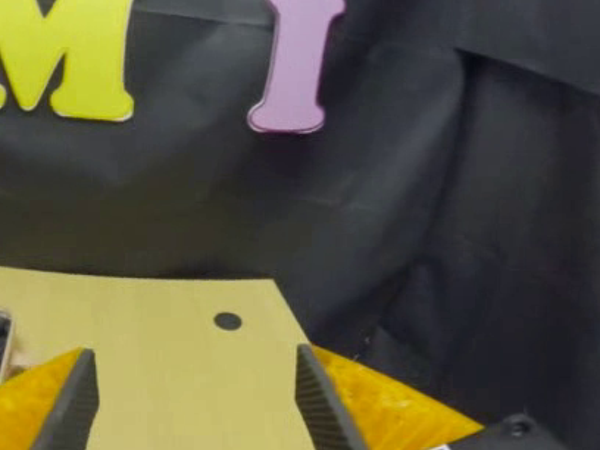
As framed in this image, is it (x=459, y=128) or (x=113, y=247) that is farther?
(x=459, y=128)

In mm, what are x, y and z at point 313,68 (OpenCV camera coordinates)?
(33, -316, 795)

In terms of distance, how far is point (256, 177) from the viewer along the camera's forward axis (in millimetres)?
881

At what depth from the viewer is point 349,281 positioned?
109.7 centimetres

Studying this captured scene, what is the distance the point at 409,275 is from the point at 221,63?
2.535 ft

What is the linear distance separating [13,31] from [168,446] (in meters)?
0.787

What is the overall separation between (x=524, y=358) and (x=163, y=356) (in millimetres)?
777

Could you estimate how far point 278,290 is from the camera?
1031 millimetres

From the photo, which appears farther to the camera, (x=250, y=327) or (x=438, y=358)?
(x=438, y=358)

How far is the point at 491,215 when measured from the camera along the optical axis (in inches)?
40.05

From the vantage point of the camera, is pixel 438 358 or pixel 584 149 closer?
pixel 584 149

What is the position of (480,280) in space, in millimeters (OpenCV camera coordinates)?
(430, 160, 1041)

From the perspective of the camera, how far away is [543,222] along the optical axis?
0.919 meters

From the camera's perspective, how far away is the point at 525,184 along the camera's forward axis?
0.946m

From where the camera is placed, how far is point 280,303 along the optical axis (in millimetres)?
936

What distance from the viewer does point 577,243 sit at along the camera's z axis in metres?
0.858

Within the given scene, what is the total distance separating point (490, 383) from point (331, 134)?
0.771 metres
